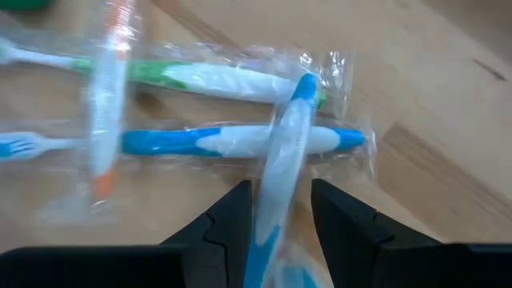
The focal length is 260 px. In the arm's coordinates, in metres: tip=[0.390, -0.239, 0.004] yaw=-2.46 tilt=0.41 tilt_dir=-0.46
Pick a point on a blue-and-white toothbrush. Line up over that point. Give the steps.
Blue-and-white toothbrush: at (284, 148)
Where the gripper would land: (286, 188)
Offset right in the picture ≈ 0.000 m
Offset up in the picture ≈ 0.017 m
Picture right, in the arm's axes = (cos(yaw), sin(yaw)) = (cos(-2.46), sin(-2.46)) = (-0.777, -0.630)
Picture up, in the arm's axes = (-sin(yaw), cos(yaw)) = (0.630, -0.777)
Move = offset right · picture right + offset up · picture up = 0.000 · (-0.777, -0.630) + 0.017 · (0.630, -0.777) = (0.011, -0.013) m
Target = tip + move = (0.390, -0.239) + (0.011, -0.013) = (0.401, -0.252) m
Distance to move = √(0.011² + (-0.013)²) = 0.017 m
Lined up already (within 0.02 m)? 0.017 < 0.02, so yes
